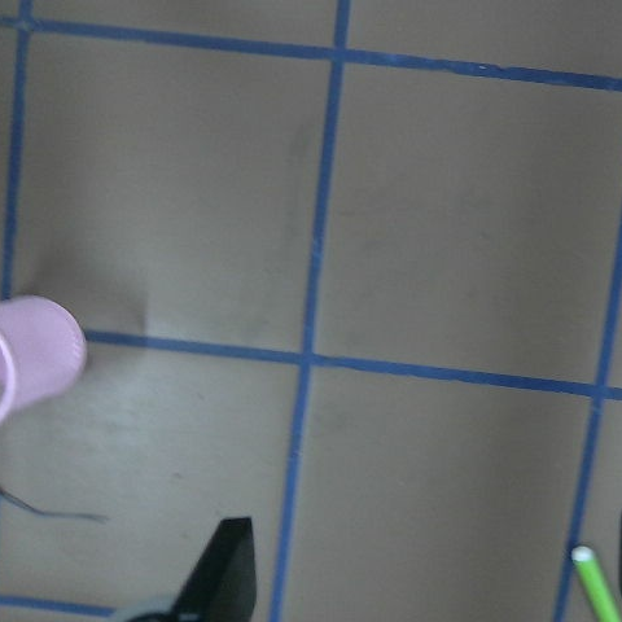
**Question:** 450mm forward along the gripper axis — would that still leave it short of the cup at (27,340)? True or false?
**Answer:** false

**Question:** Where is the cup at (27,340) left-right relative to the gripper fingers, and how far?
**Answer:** left by 10.4in

